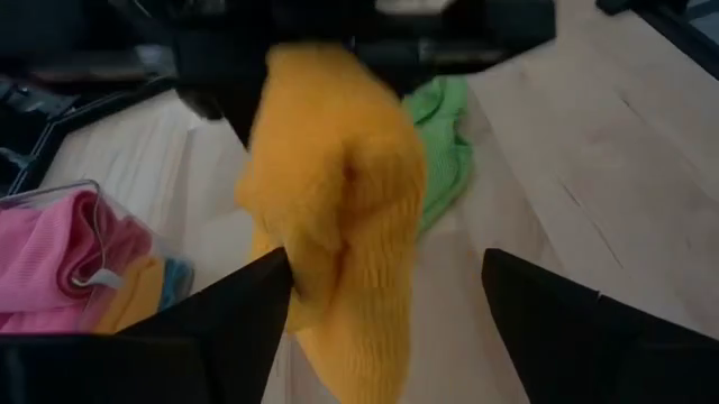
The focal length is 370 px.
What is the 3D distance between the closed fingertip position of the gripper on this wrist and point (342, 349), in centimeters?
3.1

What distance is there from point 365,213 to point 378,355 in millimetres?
44

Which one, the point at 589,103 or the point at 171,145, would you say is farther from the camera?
the point at 171,145

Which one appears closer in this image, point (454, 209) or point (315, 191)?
point (315, 191)

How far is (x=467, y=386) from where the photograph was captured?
20.1cm

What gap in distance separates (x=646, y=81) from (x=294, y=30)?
11.44 inches

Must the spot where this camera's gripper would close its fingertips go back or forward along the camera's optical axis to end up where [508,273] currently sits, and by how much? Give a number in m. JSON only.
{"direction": "back", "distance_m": 0.019}

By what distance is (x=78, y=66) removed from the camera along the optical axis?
0.318 feet

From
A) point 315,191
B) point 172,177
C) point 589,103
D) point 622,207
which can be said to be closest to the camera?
point 315,191

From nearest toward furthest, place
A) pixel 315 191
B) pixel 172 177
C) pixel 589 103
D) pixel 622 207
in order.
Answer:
pixel 315 191 → pixel 622 207 → pixel 589 103 → pixel 172 177

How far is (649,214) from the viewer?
21.9 cm

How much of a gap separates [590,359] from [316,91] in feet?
0.279

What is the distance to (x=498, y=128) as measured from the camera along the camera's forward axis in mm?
293

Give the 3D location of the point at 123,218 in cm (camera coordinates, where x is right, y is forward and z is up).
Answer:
(-16.7, 25.2, -0.9)

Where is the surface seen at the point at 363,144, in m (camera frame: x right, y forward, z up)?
(0.000, 0.092, 0.016)

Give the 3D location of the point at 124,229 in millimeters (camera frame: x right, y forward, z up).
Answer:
(-165, 250, -17)

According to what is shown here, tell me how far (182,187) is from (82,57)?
312mm

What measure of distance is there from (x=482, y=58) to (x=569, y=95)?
0.208 m

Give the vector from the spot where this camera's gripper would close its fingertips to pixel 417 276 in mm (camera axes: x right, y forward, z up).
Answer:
(27, 137, -29)

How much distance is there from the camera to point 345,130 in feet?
0.306

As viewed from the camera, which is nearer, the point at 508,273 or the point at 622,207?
the point at 508,273

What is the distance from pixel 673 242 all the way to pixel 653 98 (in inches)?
4.66

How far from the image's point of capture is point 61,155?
0.517 metres

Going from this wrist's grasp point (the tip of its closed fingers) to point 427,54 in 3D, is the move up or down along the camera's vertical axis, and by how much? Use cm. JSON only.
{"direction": "up", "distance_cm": 6.7}

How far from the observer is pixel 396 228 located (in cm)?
10.0

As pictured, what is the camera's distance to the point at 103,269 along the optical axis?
230 mm

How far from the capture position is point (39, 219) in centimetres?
23.7
